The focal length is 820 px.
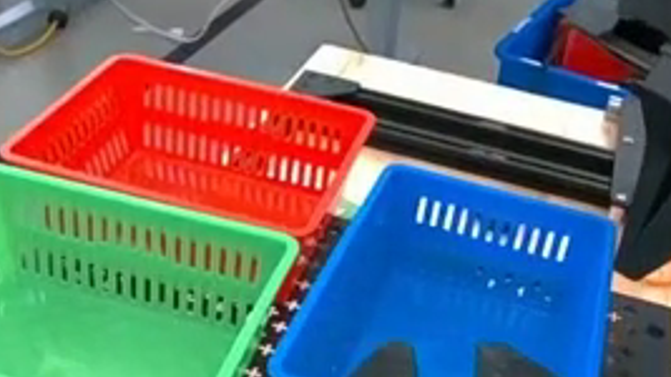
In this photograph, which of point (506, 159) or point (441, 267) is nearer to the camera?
point (441, 267)

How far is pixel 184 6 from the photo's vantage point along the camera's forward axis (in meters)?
2.998

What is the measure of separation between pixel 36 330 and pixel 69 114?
0.115 metres

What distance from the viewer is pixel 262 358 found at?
36.6 centimetres

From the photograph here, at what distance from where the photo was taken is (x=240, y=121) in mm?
457

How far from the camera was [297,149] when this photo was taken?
45.3 centimetres

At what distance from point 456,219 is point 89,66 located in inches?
93.06

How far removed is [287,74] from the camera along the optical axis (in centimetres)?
266.2

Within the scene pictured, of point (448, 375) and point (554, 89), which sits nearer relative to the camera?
point (448, 375)

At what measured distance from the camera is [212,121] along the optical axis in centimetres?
46.2

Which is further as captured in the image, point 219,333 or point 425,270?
point 425,270

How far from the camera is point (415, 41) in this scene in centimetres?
292.6

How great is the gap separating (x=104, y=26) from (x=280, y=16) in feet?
2.016

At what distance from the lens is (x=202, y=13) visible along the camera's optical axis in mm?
2949

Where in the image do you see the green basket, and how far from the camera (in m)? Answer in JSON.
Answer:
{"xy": [54, 322], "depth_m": 0.369}

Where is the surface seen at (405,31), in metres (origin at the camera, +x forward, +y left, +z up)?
(2.981, -0.258, 0.563)

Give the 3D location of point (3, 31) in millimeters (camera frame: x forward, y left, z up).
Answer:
(2677, 1054, 496)
